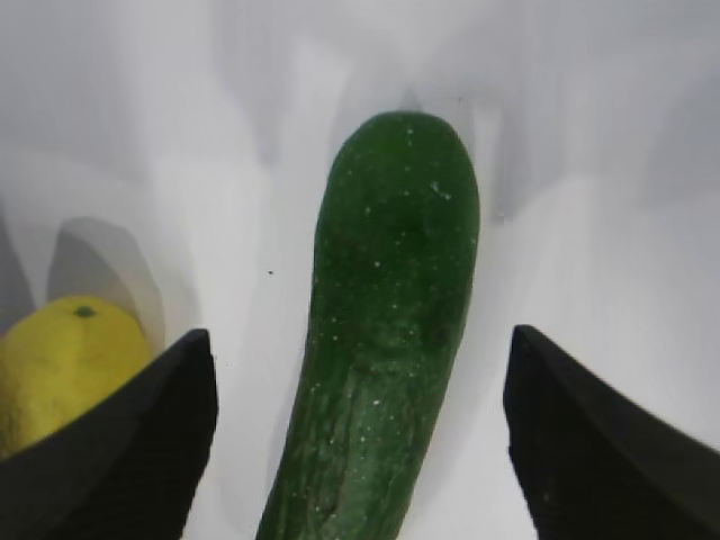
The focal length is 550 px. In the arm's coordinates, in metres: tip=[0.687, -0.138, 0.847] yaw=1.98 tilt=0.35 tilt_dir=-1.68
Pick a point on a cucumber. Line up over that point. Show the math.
Cucumber: pixel (388, 338)
Going straight down, the gripper lands at: (374, 337)
Gap right in the image ≈ 0.004 m
Gap up in the image ≈ -0.001 m
Image right, in the arm's axes = (cos(yaw), sin(yaw)) = (cos(1.98), sin(1.98)) = (-0.398, 0.917)
Image up, in the arm's axes = (-sin(yaw), cos(yaw)) = (-0.917, -0.398)
Move = gap right * image right + gap up * image up = 0.004 * (-0.398, 0.917) + (-0.001) * (-0.917, -0.398) = (-0.001, 0.004) m
Target = tip + move = (0.687, -0.138) + (-0.001, 0.004) = (0.686, -0.134) m
Distance to move = sqrt((-0.001)^2 + 0.004^2) = 0.004 m
Lined up already (within 0.02 m)? 0.004 < 0.02, so yes
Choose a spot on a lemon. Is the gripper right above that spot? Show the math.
Lemon: pixel (62, 366)
Going straight down, the gripper lands at: (374, 337)
Gap right in the image ≈ -0.096 m
Gap up in the image ≈ -0.021 m
Image right, in the arm's axes = (cos(yaw), sin(yaw)) = (cos(1.98), sin(1.98)) = (-0.398, 0.917)
Image up, in the arm's axes = (-sin(yaw), cos(yaw)) = (-0.917, -0.398)
Move = gap right * image right + gap up * image up = -0.096 * (-0.398, 0.917) + (-0.021) * (-0.917, -0.398) = (0.057, -0.080) m
Target = tip + move = (0.687, -0.138) + (0.057, -0.080) = (0.744, -0.218) m
Distance to move = sqrt(0.057^2 + (-0.080)^2) = 0.098 m
Lined up (within 0.02 m)? 0.098 >= 0.02, so no
